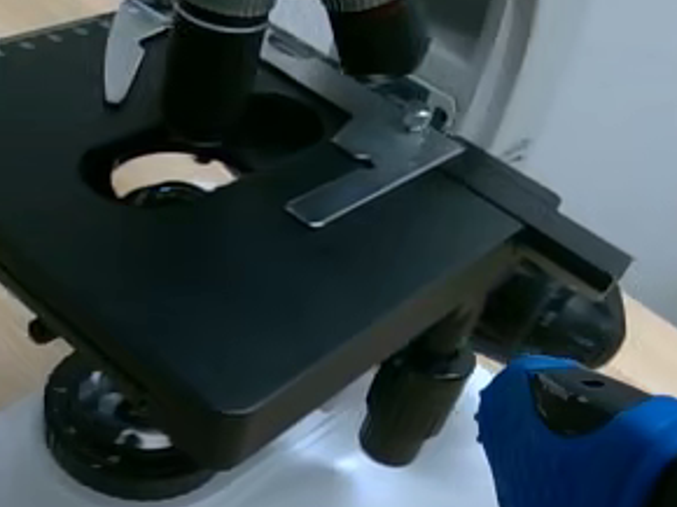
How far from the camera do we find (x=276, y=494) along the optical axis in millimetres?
308

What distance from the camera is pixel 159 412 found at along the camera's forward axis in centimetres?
17.6

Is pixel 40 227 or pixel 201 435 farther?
pixel 40 227

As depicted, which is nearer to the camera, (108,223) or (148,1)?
(108,223)

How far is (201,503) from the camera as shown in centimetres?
28.9

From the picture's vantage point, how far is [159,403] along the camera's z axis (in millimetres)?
175

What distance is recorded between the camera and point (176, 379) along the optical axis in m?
0.17

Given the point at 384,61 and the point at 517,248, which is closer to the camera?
the point at 517,248

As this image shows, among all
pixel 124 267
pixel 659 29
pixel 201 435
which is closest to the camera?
pixel 201 435

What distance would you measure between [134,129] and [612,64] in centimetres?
122.3

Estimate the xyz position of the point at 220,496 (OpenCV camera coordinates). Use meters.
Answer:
(-0.039, 0.080, 0.293)

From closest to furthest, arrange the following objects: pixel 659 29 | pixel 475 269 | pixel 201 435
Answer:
pixel 201 435, pixel 475 269, pixel 659 29

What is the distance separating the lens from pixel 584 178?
144.5 centimetres

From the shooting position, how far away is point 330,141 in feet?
0.84

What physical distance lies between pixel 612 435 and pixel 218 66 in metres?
0.16

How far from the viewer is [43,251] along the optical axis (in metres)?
0.19

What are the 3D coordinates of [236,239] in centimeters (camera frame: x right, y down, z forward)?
(-2.3, -0.3, 20.8)

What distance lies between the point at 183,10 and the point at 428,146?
0.08 metres

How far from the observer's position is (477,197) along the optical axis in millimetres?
248

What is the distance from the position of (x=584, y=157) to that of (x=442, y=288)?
1.27 metres

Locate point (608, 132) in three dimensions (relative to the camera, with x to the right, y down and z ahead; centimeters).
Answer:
(38.8, -17.1, 140.2)

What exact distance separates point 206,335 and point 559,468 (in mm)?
91

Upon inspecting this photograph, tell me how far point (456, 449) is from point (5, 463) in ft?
0.56
